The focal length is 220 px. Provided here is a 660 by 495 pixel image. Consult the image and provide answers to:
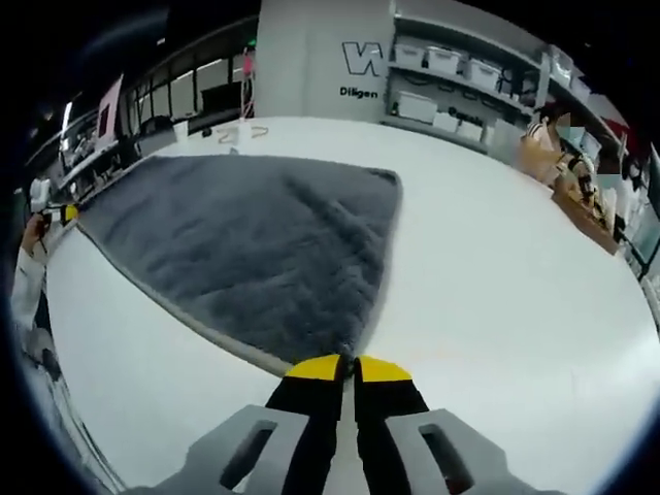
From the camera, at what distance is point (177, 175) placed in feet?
1.089

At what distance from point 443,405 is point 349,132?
0.747m

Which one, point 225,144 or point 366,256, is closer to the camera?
point 366,256

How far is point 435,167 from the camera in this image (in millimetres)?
446

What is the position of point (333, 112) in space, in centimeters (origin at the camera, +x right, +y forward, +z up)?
(-7.6, 222.4, 172.6)

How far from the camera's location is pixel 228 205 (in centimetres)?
24.6

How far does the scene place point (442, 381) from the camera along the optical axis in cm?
11.6

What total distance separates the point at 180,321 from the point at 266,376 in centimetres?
8.5

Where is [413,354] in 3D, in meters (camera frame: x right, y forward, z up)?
(0.050, 0.132, -0.067)

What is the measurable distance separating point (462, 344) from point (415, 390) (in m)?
0.094

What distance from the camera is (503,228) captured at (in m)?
0.273

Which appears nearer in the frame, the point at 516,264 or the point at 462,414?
the point at 462,414

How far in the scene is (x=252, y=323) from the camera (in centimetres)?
13.7

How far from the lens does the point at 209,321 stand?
13.4cm

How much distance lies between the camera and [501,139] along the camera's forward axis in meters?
0.948

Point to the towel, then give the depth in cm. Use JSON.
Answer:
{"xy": [248, 242], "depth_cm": 19.9}

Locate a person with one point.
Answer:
[541,144]

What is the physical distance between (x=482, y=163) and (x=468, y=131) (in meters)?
1.595

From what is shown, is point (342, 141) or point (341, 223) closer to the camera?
point (341, 223)

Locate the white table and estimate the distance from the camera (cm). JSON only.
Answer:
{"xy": [505, 278], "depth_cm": 19.1}
